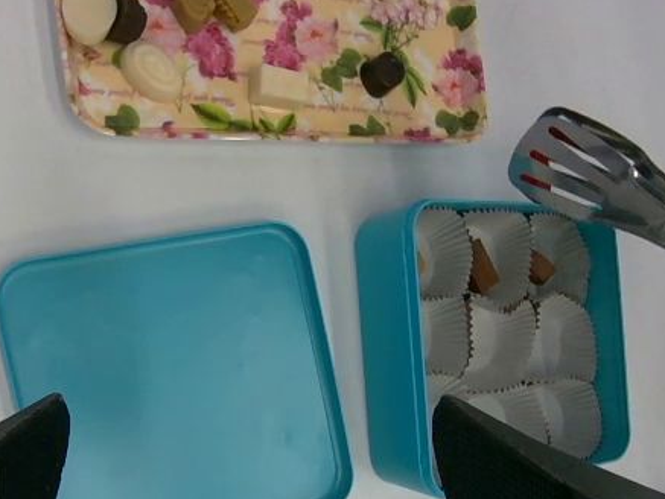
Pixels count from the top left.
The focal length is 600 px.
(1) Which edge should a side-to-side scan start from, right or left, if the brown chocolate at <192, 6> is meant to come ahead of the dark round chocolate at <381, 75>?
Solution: Left.
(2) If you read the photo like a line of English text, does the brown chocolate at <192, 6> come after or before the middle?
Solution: Before.
